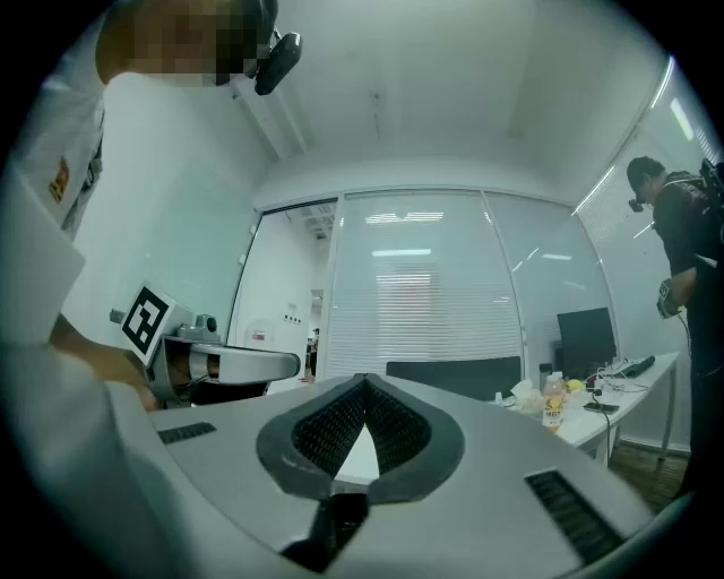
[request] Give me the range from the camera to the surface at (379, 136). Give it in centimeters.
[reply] 177.0 cm.
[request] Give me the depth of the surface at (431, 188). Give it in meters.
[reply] 1.322 m.
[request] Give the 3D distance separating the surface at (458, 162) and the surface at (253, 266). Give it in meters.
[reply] 2.607 m.
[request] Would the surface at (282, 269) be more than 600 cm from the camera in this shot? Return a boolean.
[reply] False
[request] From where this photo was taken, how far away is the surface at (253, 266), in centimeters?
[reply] 183.2 cm.
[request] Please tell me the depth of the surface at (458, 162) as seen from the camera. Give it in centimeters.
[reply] 143.9 cm.
